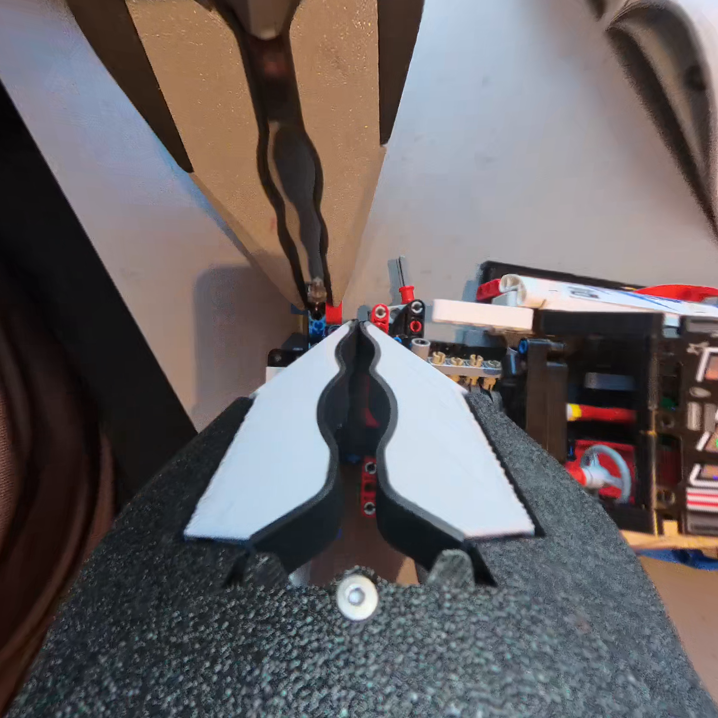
Input: Check which of the spot at (462, 363) and the spot at (640, 280) is farther from the camera.
A. the spot at (640, 280)
B. the spot at (462, 363)
Output: A
Input: i need the depth for the spot at (167, 403)
A. 41 cm
B. 24 cm
Output: B
Input: Does the spot at (689, 50) lie beyond 38 cm of the camera?
A. Yes
B. No
Output: B
Input: farther from camera: the spot at (366, 393) or the spot at (250, 549)?
A. the spot at (366, 393)
B. the spot at (250, 549)
Output: A
Input: Give me the range from the camera to the spot at (525, 147).
A. 7 cm
B. 20 cm
C. 12 cm
Output: B
Input: Based on this photo, what's the distance between the spot at (167, 403) and the spot at (462, 363)?
A. 20 cm
B. 5 cm
C. 12 cm
D. 8 cm
Output: A
